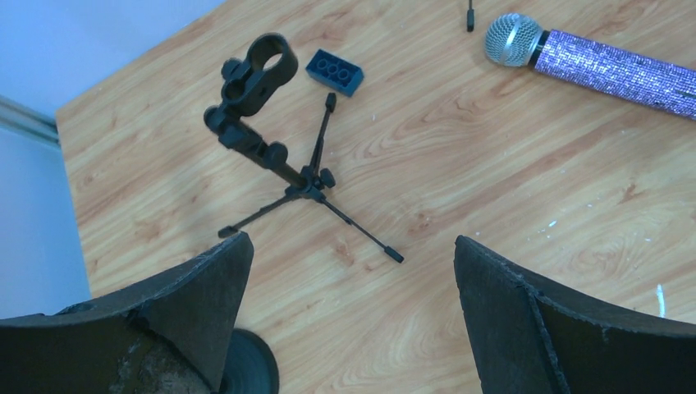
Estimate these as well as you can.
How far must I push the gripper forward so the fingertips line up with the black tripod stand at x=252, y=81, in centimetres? 11.9cm ahead.
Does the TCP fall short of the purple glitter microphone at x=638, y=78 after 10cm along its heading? yes
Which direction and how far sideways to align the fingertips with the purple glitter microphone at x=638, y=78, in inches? Approximately 10.3in to the right.
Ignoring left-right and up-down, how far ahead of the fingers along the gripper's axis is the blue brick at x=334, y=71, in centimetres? 31.2cm from the fingertips.
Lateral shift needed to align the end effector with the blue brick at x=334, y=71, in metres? Roughly 0.024m to the left for the blue brick at x=334, y=71.
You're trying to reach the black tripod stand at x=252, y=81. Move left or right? Left, as far as I can tell.
